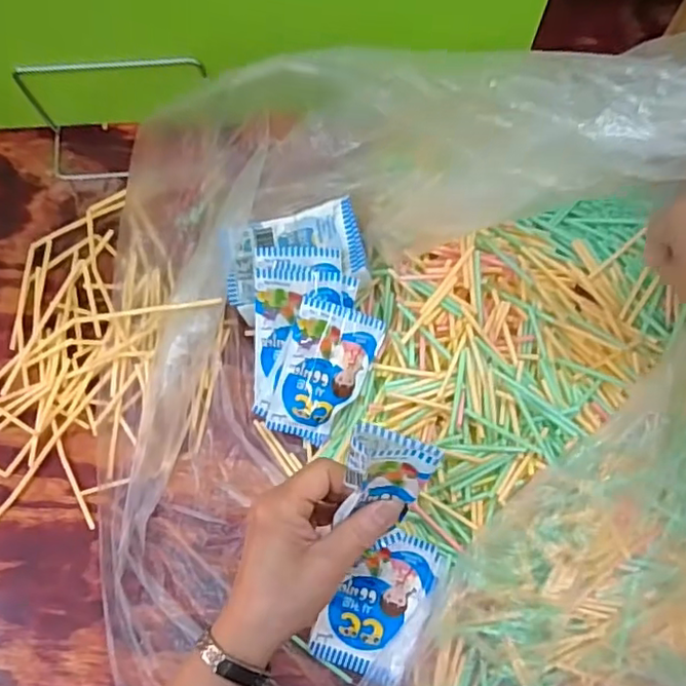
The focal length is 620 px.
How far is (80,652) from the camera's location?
43.4 cm

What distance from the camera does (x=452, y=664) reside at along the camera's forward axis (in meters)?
0.415

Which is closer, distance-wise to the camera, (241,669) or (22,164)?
(241,669)

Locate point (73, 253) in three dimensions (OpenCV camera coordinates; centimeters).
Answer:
(-22.9, -7.1, 54.0)

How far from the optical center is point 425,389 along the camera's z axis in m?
0.453

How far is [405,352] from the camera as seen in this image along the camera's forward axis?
46.5 centimetres

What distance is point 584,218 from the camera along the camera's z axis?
20.65 inches

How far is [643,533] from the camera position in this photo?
410 mm

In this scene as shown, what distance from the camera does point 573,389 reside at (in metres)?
0.450

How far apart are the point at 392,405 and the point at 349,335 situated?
6.0 cm

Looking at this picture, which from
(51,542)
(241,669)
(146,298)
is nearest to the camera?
(241,669)

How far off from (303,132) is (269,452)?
0.788 feet

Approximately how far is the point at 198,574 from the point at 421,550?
0.173 meters

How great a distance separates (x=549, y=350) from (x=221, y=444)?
25.8 cm

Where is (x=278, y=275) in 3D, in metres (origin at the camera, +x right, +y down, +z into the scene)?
(-0.048, -0.046, 0.476)

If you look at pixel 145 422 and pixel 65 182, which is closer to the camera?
pixel 145 422

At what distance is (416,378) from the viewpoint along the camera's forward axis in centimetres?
46.4

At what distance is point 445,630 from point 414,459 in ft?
0.587

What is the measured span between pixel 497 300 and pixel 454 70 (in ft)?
0.550

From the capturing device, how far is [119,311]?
505 millimetres

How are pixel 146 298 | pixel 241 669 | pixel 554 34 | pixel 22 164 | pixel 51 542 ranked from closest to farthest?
pixel 241 669
pixel 51 542
pixel 146 298
pixel 22 164
pixel 554 34

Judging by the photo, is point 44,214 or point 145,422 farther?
point 44,214

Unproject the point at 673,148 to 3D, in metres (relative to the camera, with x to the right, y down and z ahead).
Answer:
(0.160, -0.090, 0.327)
